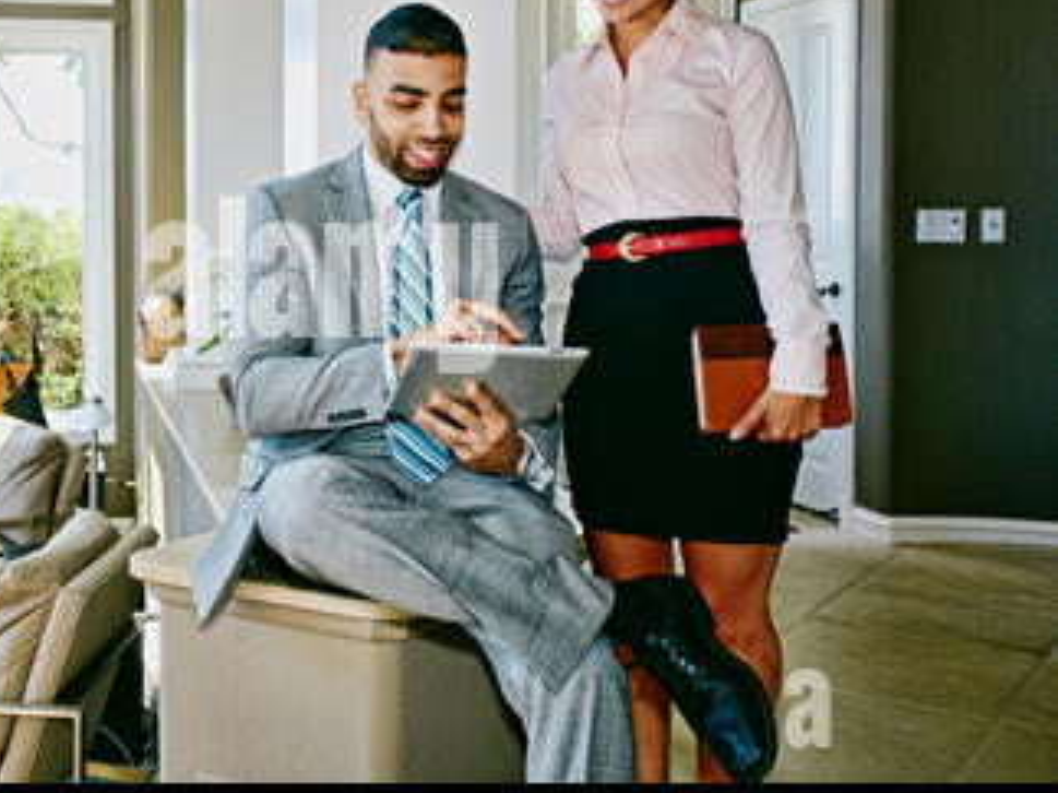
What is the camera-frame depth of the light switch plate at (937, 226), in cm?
502.7
